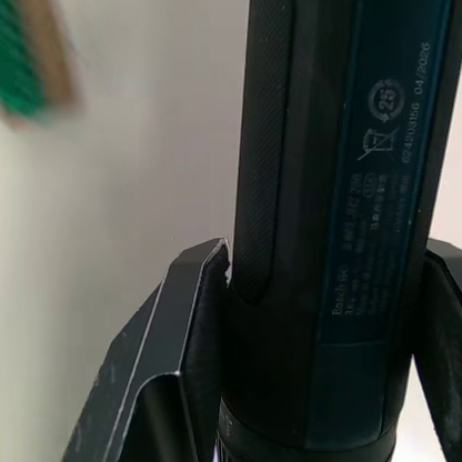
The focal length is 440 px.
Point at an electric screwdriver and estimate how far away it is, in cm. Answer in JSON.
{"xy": [355, 39], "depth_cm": 5.9}
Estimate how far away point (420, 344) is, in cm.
8.0
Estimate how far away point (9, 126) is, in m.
0.142
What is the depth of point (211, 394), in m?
0.073
